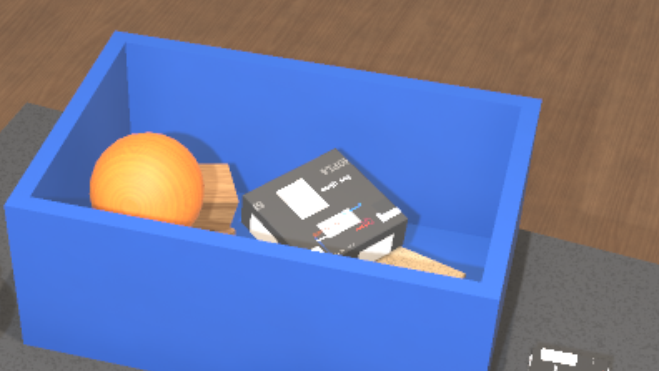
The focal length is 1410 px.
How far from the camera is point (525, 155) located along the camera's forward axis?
0.900 m

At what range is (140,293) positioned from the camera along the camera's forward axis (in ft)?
2.820

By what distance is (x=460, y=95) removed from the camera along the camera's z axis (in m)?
0.947

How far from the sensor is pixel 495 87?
8.795 ft

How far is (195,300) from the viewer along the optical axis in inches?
33.54

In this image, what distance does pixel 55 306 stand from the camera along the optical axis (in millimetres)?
885

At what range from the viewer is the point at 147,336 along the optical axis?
88.2 centimetres

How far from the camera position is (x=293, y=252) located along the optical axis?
819 mm

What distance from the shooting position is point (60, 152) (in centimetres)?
88.8
